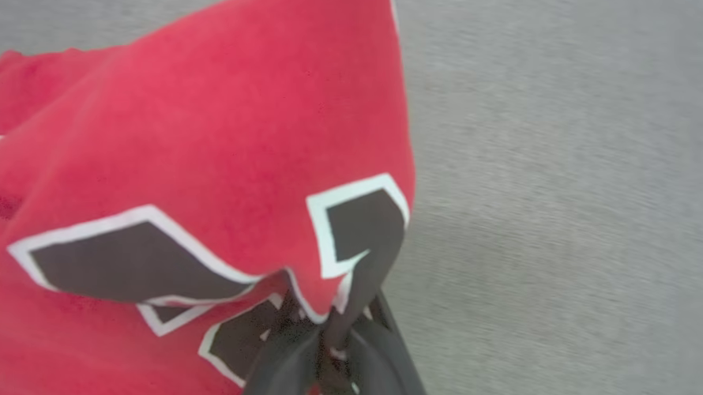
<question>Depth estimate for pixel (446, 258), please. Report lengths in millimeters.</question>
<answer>That's 206 millimeters.</answer>
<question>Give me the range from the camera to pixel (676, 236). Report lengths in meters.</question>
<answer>That's 0.238 meters.</answer>
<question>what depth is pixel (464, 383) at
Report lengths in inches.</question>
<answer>About 7.6 inches.</answer>
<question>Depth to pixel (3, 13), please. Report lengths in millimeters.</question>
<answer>Around 196 millimeters.</answer>
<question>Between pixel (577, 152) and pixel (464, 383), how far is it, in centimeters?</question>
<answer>Just about 14.8 centimeters.</answer>
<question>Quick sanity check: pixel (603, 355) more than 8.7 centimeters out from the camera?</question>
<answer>yep</answer>
